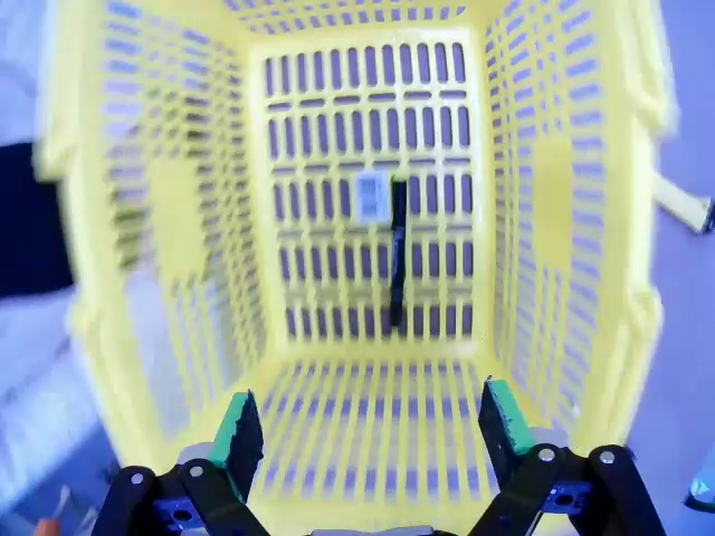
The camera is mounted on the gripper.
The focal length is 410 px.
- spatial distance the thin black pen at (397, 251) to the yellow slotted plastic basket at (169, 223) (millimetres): 173
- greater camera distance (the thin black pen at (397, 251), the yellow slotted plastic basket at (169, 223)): thin black pen
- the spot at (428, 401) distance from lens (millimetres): 281
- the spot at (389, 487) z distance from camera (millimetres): 211
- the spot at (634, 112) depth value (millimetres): 117
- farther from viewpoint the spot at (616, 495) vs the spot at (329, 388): spot at (329, 388)
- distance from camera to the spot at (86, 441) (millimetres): 285
